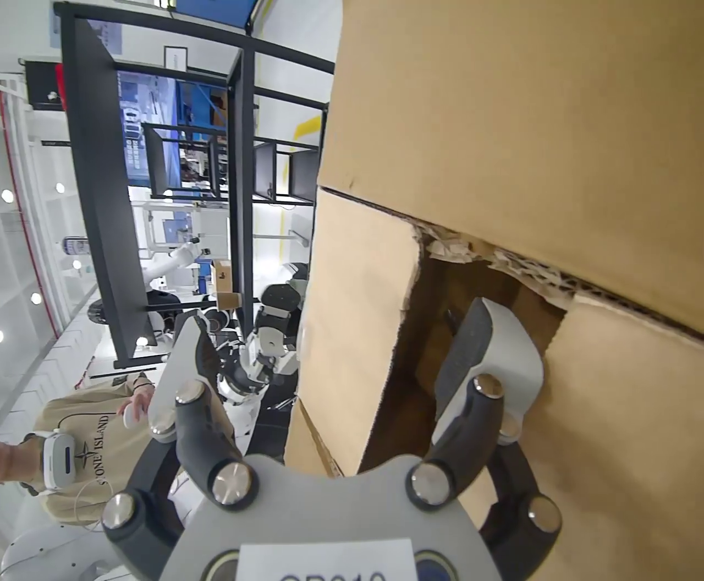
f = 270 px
Any idea how far the surface at x=191, y=460 is from the surface at x=132, y=335?

I'd say 863 millimeters.

Depth reading at the surface at x=132, y=335?

726 millimeters or so.

How far off is the surface at x=289, y=477 from whoever took this picture?

Approximately 65 millimeters.

How far off is the surface at x=384, y=76 from whoever took this picture?

126 millimeters or so.

How much distance separates the camera from the surface at x=191, y=460?

It's 67 millimeters away.

Determine whether the surface at x=345, y=549 is positioned at a distance of less than 20 millimeters from the camera. Write 1 for yes and 0 for no.

0

What's the camera depth reading for the surface at x=245, y=357?

366 millimeters.

distance from camera to the surface at x=127, y=501?

Looks like 64 millimeters.

